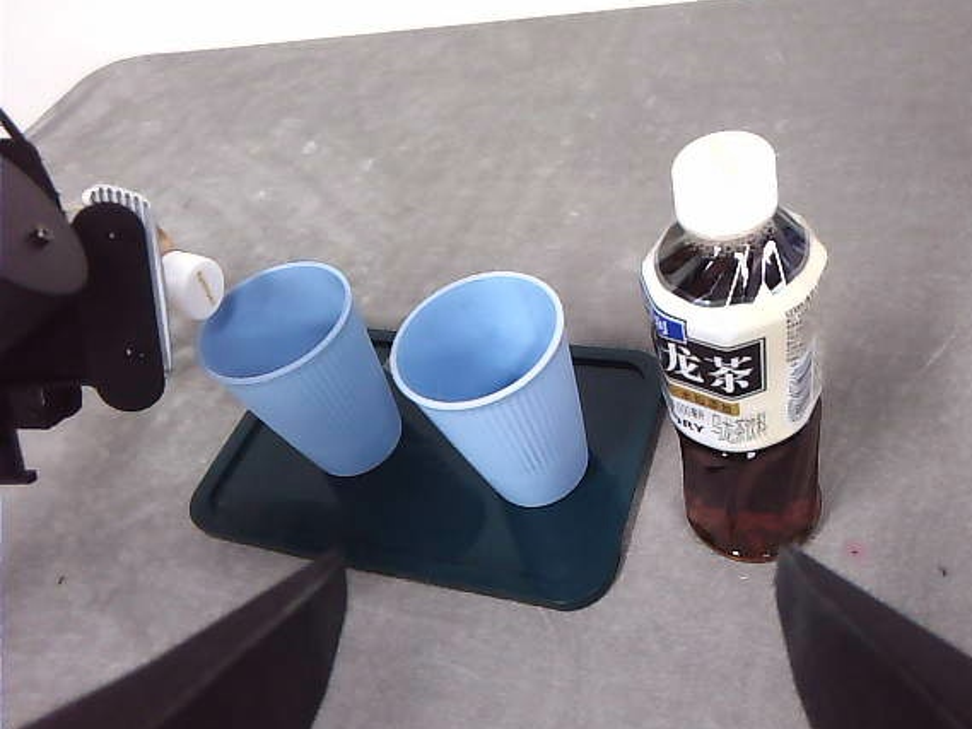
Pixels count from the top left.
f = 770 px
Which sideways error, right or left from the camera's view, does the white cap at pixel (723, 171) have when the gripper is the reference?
Right
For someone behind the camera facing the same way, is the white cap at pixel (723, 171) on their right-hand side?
Yes
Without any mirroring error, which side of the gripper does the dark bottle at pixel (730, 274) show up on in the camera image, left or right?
Right
